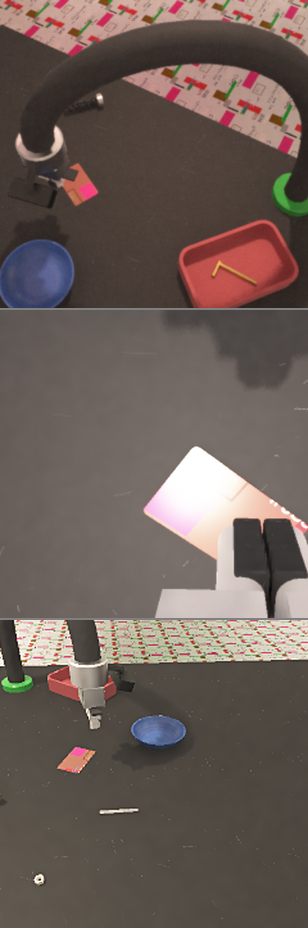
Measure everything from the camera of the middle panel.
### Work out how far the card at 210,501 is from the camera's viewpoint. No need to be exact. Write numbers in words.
Nineteen centimetres.

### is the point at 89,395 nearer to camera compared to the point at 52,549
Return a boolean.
True

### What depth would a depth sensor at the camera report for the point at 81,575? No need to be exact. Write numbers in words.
Twenty-three centimetres.

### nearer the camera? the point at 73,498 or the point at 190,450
The point at 190,450.

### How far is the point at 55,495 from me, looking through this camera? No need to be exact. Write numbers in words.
Twenty-one centimetres.

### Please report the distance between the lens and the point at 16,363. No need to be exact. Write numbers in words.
Eighteen centimetres.

